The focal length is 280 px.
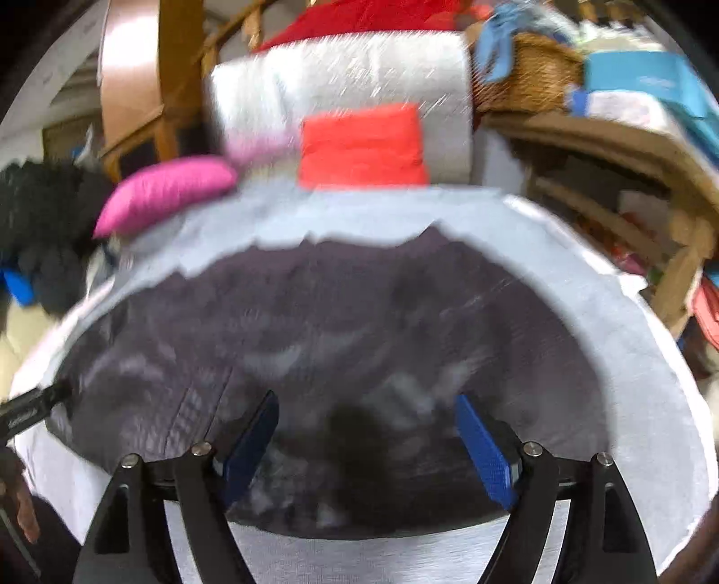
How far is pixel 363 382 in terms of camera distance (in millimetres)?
143

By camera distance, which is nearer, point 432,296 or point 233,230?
point 432,296

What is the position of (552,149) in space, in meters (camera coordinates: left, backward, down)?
(-0.632, -0.628, -0.544)

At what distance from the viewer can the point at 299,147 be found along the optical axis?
84.0 centimetres

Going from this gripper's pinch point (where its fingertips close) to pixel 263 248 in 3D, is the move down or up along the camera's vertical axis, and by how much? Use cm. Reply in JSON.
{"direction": "up", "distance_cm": 11.9}

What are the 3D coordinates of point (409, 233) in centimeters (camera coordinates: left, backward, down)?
(-7.5, -41.0, -12.5)

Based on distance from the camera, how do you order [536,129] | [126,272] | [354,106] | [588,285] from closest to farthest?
[588,285], [536,129], [126,272], [354,106]

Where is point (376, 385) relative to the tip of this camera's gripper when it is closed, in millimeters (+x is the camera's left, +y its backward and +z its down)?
(-8, -11, 0)

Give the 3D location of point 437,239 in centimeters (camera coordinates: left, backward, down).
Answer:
(-8.2, -28.1, -8.0)

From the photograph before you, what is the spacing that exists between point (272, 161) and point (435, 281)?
943mm

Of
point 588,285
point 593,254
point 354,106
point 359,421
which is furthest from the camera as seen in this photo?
point 354,106

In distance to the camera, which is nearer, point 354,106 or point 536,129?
point 536,129

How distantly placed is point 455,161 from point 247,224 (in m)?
0.69

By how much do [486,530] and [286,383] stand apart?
5.66 inches

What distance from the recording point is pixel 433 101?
660mm

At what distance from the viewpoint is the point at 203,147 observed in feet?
2.66

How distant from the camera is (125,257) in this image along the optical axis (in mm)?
552

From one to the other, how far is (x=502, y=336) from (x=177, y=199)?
67.9cm

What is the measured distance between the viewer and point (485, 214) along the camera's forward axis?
0.47 meters

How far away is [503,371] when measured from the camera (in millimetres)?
139

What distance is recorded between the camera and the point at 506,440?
0.233ft

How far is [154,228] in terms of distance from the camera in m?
0.55

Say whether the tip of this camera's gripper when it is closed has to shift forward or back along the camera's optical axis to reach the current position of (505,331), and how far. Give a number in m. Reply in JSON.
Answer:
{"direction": "forward", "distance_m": 0.030}

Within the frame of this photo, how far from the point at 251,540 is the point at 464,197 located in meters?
0.66

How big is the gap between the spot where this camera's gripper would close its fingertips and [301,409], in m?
0.03

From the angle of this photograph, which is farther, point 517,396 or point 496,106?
point 496,106

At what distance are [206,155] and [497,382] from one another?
46.42 inches
